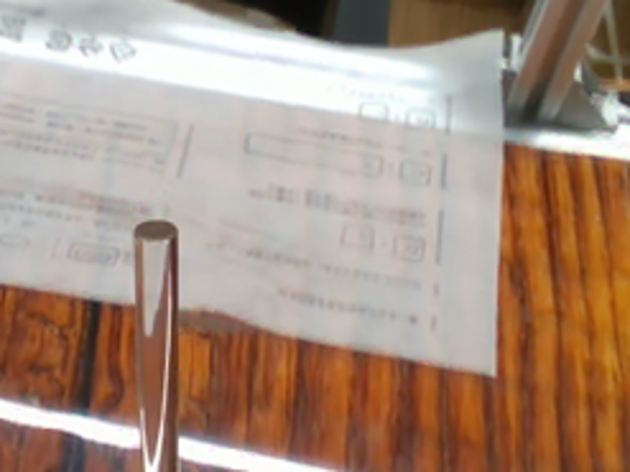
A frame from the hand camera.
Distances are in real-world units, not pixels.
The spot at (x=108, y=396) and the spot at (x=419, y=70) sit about 285 millimeters from each other.
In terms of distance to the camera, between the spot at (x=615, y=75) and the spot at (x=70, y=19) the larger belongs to the spot at (x=615, y=75).
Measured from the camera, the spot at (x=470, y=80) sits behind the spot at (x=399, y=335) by 119 millimeters.
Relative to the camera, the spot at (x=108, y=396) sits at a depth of 508 millimeters.
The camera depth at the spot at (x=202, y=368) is 525 millimeters.
